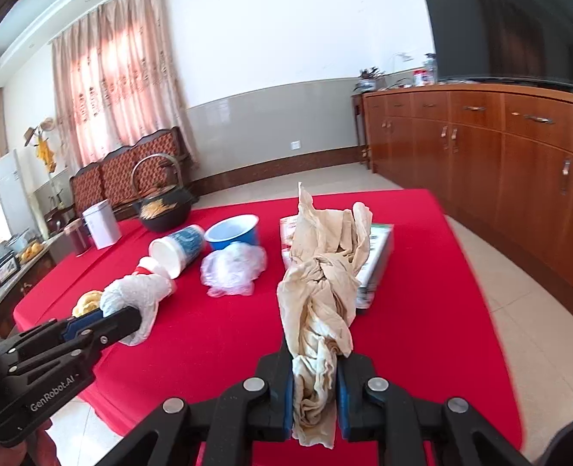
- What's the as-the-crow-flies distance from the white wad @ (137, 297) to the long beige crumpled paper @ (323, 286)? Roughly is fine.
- 138 millimeters.
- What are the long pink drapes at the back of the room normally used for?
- Covering a window
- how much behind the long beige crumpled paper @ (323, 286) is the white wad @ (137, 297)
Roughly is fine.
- 62 millimeters.
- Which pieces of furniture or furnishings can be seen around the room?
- A red-topped table, wooden cabinets, a brown seat and curtains
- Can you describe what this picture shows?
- A black gripper holds a long, crumpled beige item over a red table with cans, crumpled white plastic and a dark pot-like container with a handle, in a room with wooden cabinets and curtains.
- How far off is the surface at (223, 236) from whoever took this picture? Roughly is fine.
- 409 millimeters.
